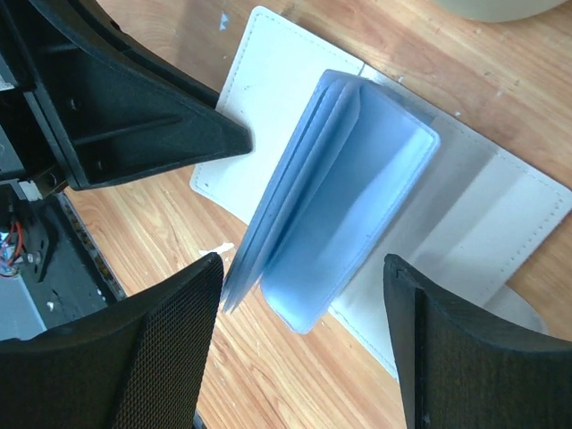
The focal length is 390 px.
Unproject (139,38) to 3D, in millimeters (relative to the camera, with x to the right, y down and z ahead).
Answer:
(-104, -126, 281)

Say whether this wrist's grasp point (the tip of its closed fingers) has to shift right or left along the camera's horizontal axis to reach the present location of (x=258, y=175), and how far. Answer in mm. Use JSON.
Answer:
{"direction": "left", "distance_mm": 21}

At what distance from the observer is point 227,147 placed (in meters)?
0.20

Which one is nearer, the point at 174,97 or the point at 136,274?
the point at 174,97

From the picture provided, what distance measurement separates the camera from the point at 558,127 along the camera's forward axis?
0.12m

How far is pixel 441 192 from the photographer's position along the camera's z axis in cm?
15.2

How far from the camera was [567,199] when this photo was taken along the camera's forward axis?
124 millimetres

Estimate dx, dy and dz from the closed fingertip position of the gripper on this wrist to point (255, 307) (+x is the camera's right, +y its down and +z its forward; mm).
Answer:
(-24, 36, 80)

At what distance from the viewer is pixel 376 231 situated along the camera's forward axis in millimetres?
137

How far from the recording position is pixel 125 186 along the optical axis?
1.022 ft

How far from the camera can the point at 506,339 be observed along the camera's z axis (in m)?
0.07

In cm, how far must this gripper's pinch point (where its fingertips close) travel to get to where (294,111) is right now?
7.8

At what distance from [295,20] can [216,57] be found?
61 millimetres

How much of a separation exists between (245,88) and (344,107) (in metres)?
0.08

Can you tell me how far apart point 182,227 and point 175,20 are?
136 millimetres

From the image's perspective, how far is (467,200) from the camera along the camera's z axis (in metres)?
0.15

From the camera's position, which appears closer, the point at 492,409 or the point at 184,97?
the point at 492,409

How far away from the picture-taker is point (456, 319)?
0.259ft

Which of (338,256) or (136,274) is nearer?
(338,256)

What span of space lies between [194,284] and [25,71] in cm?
11.8

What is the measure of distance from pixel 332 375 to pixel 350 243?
0.303 ft

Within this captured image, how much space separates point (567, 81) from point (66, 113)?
0.20m

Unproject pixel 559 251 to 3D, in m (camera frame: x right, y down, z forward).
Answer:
(0.097, 0.013, 0.128)

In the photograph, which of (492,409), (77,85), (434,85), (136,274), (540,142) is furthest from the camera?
(136,274)

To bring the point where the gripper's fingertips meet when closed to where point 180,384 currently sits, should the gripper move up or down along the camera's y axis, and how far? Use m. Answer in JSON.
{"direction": "down", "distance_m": 0.027}

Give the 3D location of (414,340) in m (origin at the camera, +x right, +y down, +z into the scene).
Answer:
(0.033, 0.033, 0.097)

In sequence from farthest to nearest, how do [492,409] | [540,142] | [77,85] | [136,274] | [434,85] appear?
1. [136,274]
2. [77,85]
3. [434,85]
4. [540,142]
5. [492,409]
